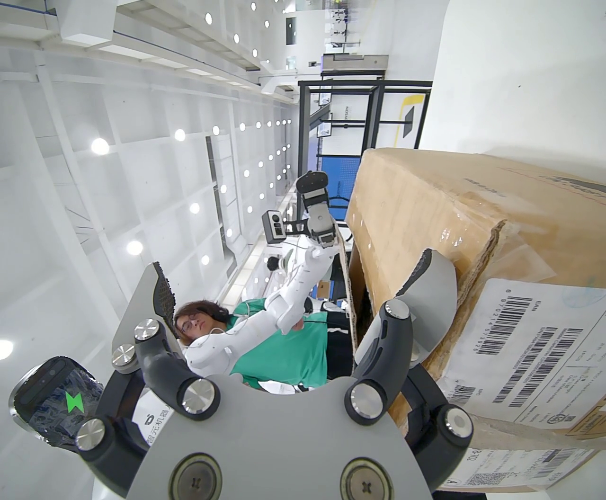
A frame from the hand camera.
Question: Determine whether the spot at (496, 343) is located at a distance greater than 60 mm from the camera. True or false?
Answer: True

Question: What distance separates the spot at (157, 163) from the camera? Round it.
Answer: Its depth is about 384 cm.

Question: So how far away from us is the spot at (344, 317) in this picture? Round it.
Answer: About 98 cm.

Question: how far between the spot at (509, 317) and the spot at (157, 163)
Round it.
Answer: It comes to 460 cm.

